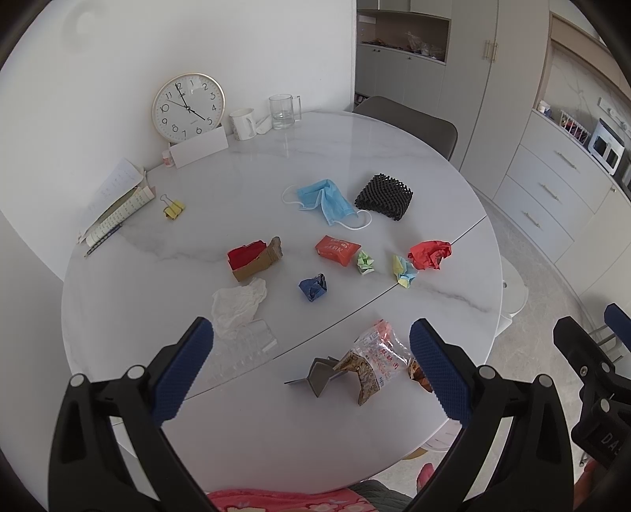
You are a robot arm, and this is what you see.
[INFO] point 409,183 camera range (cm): 59.1
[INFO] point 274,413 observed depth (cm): 29.7
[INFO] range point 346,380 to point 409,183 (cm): 50.9
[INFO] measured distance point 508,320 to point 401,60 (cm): 230.6
